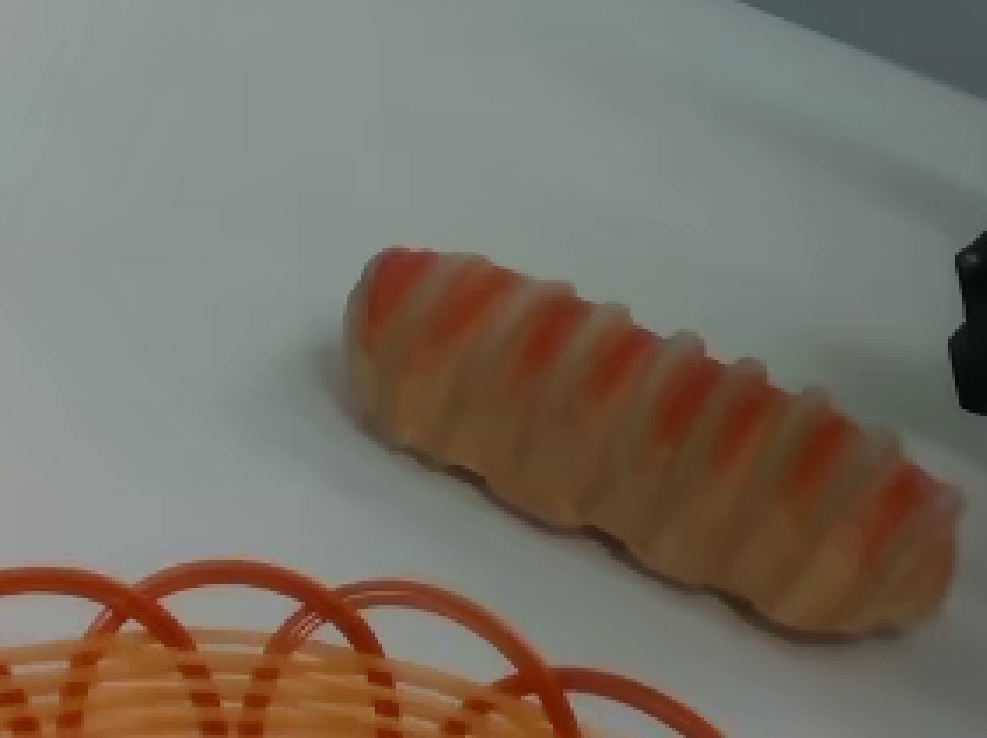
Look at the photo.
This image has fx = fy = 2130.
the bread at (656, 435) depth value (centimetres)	44
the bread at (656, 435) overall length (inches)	6
